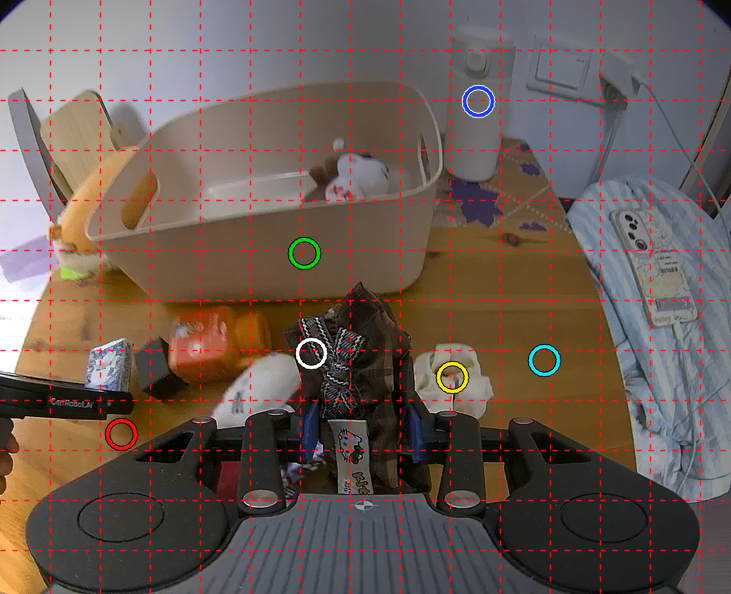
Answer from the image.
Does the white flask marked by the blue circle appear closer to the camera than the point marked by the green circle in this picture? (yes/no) no
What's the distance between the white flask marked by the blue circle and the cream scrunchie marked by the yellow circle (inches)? 10.1 inches
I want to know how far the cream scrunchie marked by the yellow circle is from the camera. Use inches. 8.9 inches
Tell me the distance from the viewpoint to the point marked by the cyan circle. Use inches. 9.6 inches
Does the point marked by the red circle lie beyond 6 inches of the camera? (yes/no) yes
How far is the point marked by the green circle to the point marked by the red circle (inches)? 8.9 inches
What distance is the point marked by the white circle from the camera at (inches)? 4.5 inches
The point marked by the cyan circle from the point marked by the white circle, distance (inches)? 8.4 inches
